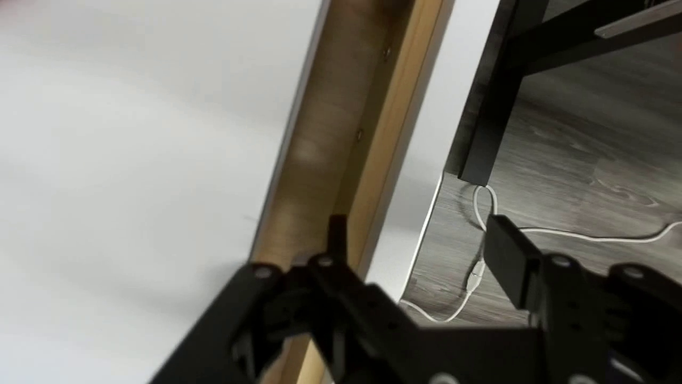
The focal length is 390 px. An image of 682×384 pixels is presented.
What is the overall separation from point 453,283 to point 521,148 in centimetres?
41.7

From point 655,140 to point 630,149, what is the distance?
0.08 metres

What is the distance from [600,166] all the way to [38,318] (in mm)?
1265

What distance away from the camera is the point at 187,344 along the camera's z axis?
87 millimetres

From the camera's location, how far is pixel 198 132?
0.12 meters

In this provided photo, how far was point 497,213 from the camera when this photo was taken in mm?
1081

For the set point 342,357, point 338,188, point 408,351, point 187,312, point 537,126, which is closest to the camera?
point 408,351

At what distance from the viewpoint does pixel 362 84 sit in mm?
277

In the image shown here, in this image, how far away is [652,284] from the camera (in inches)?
4.32

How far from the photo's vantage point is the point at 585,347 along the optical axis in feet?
0.26

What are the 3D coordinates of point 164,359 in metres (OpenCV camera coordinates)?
(-0.060, 0.056, 0.130)

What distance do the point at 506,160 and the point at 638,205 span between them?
1.380 ft

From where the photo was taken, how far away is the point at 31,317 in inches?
4.88

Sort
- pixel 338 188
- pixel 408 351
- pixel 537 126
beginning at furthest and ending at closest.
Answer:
pixel 537 126, pixel 338 188, pixel 408 351

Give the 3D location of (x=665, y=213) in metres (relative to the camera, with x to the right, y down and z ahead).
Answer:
(0.925, 0.059, 1.131)

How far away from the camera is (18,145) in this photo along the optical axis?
0.12 meters

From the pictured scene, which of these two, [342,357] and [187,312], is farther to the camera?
[187,312]

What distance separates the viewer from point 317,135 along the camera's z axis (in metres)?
0.28

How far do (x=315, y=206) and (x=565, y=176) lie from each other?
1016 millimetres

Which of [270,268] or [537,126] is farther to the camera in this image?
[537,126]

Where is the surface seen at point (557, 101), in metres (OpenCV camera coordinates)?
(0.571, -0.248, 1.053)

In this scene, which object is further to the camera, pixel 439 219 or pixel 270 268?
pixel 439 219
